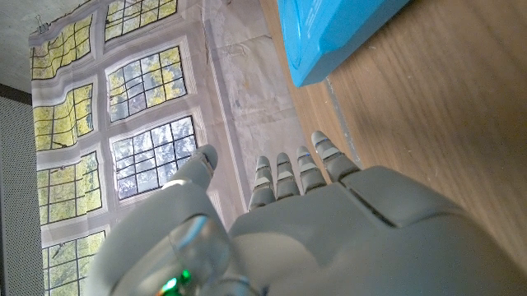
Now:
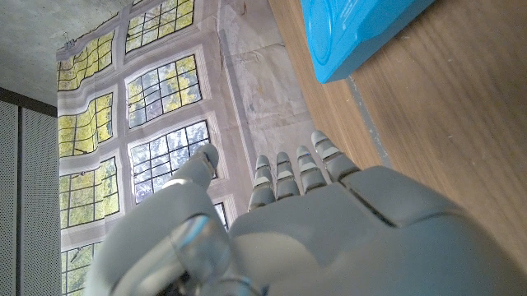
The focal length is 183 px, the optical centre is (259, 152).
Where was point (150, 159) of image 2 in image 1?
[133, 155]
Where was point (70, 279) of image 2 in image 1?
[52, 275]
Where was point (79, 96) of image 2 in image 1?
[56, 86]
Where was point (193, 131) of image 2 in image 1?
[178, 127]
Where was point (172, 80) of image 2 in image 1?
[156, 72]
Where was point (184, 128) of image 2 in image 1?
[169, 124]
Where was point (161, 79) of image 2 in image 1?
[144, 71]
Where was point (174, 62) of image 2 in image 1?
[158, 54]
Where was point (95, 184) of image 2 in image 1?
[76, 179]
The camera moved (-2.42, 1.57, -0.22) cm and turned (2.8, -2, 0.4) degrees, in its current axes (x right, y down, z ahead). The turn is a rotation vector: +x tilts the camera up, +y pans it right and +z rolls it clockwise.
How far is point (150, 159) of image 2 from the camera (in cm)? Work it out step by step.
In image 1: (133, 155)
Lens distortion: small
With the camera's turn undone = (133, 155) rotated by (-2.8, 2, -0.4) degrees = (142, 165)
Parallax in x = 142 - 150 = -8 px, too small to triangulate
Depth ≈ 56.5 cm
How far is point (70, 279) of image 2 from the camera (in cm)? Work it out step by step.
In image 1: (52, 275)
Lens distortion: small, but non-square pixels can throw off triangulation
Depth ≈ 55.0 cm
